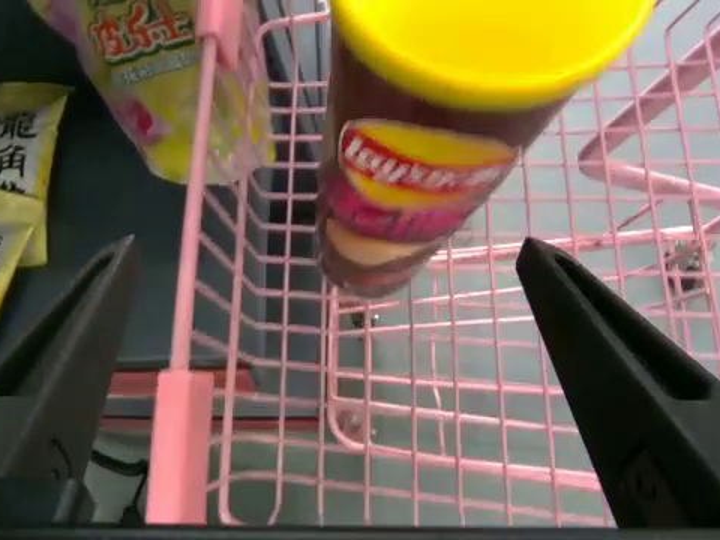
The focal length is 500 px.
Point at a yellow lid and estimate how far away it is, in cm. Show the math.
Position in the image: (489, 54)
Endpoints: (356, 54), (620, 54)
Size in the image = 620 − 356 = 264 px
Real size ≈ 5.7 cm
Distance = focal length × real size ÷ size in the image = 500 × 5.7 ÷ 264 = 10.8 cm
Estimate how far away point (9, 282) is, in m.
0.464
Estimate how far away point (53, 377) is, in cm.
8.0
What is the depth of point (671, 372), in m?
0.081
